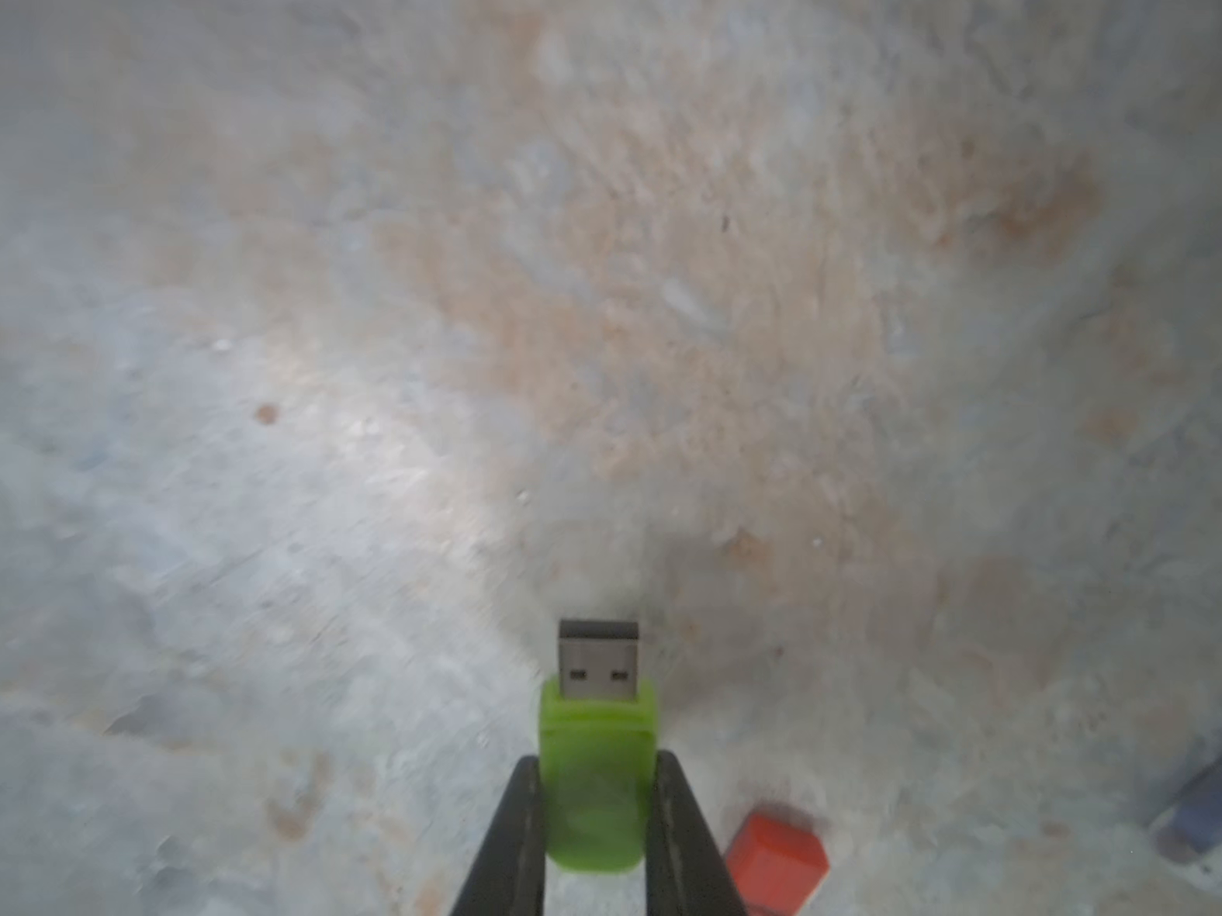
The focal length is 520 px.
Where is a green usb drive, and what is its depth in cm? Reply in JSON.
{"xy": [596, 717], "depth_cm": 8.4}
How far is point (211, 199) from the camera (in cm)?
8.3
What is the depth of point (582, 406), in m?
0.090
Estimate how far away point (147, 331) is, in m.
0.090
